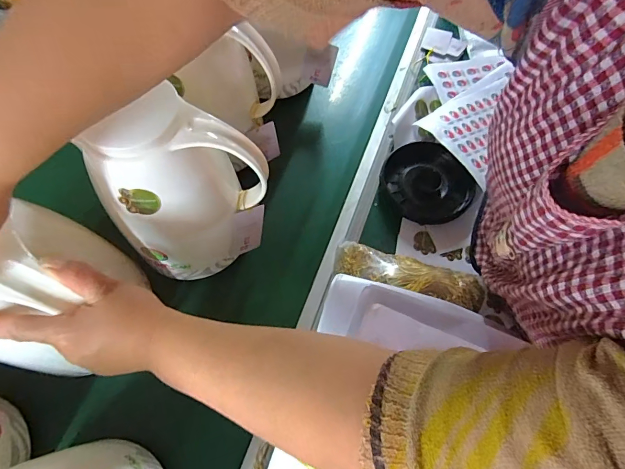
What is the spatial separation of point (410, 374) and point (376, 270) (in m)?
0.21

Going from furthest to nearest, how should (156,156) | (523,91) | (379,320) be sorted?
(379,320), (156,156), (523,91)

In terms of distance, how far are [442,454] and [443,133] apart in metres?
0.52

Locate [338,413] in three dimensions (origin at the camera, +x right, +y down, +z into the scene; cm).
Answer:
(1.7, 11.7, 24.5)

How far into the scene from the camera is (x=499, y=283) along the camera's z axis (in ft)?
1.19

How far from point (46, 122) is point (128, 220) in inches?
6.26

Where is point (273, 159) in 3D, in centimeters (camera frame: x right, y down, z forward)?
(-6.2, -12.1, 60.4)

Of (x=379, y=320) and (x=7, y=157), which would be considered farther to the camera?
(x=379, y=320)

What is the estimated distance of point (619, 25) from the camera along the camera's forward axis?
0.19 m

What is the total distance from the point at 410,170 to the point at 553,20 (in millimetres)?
392

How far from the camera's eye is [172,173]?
353 mm

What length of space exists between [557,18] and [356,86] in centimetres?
52.0

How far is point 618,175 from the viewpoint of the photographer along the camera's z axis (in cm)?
17.7

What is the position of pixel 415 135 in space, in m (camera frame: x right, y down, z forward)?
(0.174, -0.168, 0.637)

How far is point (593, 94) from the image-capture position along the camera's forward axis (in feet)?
0.70

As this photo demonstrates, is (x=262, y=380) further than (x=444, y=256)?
No

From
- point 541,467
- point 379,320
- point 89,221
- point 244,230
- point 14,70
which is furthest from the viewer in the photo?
point 89,221

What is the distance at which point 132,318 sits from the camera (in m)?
0.30

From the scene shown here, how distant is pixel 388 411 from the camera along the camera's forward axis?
0.24m

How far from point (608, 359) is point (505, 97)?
0.679ft

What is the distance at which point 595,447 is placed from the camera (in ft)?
0.55

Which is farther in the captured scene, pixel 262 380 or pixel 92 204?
pixel 92 204

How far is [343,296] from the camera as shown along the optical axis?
42.4cm
